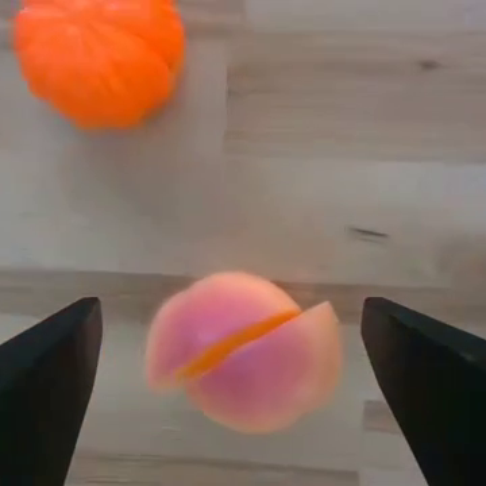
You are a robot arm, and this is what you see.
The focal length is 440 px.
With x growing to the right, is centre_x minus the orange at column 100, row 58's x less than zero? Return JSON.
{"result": "no"}

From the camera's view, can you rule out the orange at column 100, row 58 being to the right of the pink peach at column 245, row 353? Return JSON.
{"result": "yes"}

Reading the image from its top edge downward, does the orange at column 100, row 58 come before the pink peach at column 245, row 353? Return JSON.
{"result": "yes"}

